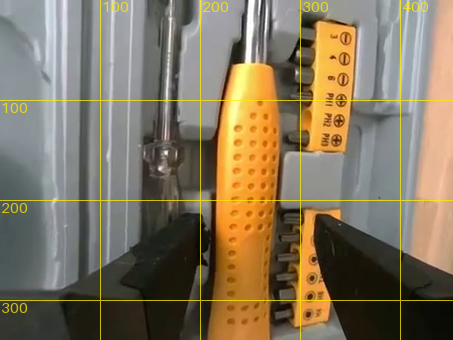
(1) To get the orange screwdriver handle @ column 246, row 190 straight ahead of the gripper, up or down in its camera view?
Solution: Up.
